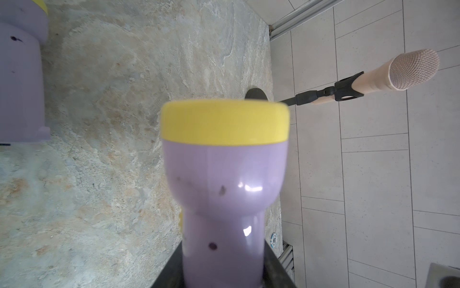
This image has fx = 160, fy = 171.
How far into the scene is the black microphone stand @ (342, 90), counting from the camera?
Roughly 32.7 cm.
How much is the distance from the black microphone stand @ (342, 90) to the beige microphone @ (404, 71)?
Roughly 9.5 cm.
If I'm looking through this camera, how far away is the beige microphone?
Roughly 23.5 cm.
